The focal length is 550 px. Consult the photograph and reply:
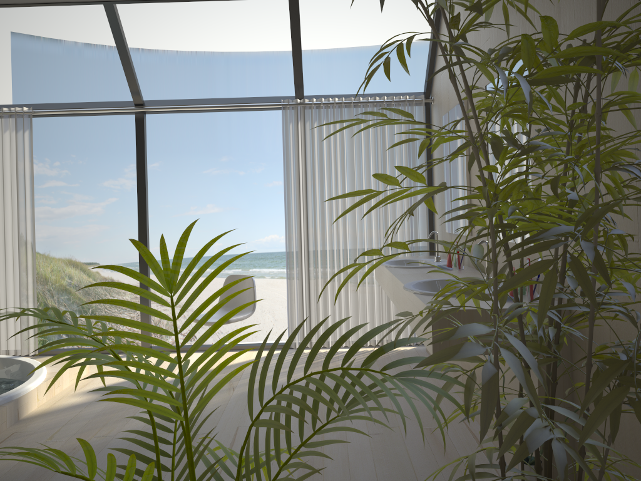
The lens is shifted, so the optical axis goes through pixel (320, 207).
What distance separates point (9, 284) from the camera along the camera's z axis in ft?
15.2

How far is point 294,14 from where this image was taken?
4187 mm

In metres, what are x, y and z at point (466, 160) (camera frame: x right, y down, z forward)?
(0.93, -0.30, 3.52)

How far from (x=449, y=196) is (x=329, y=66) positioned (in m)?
11.6

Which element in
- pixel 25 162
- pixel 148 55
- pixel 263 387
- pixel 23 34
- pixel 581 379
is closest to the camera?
pixel 263 387

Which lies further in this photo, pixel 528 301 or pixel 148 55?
pixel 148 55

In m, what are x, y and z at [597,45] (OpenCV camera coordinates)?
(0.38, -0.22, 0.76)

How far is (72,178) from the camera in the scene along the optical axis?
13631mm

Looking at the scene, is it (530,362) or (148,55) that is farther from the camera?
(148,55)

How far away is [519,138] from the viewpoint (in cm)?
263

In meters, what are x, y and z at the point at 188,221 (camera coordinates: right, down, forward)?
(-3.51, 0.38, 14.75)

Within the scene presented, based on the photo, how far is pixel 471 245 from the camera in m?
1.16

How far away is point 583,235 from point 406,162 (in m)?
3.99

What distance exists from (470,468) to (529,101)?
2.20 feet

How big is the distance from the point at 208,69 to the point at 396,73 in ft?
16.5

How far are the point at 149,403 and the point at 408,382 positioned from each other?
17.5 inches

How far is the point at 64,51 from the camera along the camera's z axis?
44.6 feet

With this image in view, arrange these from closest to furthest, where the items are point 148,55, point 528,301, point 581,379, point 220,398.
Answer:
point 581,379, point 528,301, point 220,398, point 148,55

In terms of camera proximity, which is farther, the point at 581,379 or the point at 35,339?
the point at 35,339

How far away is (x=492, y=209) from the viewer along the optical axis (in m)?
0.83

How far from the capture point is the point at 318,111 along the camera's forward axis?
15.2ft

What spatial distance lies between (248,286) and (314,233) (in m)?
0.71

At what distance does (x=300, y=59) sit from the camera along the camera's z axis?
4.45 m
